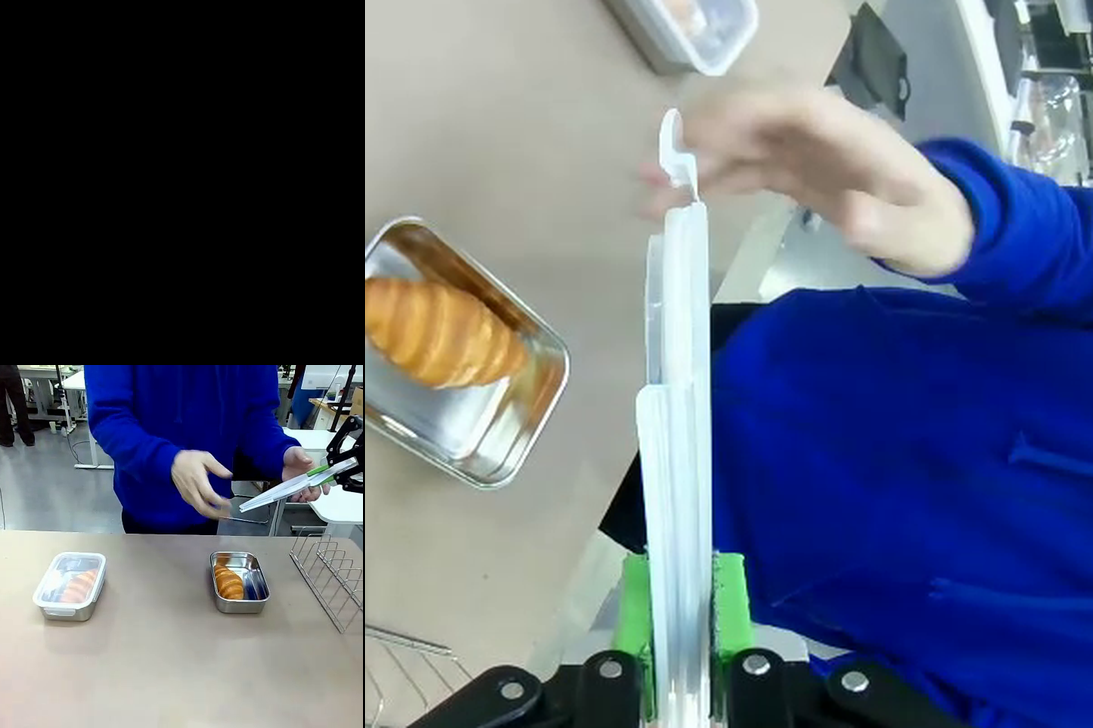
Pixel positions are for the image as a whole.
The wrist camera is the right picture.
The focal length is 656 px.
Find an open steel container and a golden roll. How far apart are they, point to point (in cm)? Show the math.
Open steel container: pixel (445, 420), depth ~ 48.6 cm
Golden roll: pixel (432, 329), depth ~ 42.2 cm
Difference across the image ~ 6.4 cm
Depth difference = 48.6 - 42.2 = 6.4 cm
Distance = sqrt(difference across the image**2 + depth difference**2) = sqrt(6.4**2 + 6.4**2) = 9.1 cm
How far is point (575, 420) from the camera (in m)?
0.579
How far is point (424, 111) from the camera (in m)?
0.427
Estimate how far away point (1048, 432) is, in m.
0.429
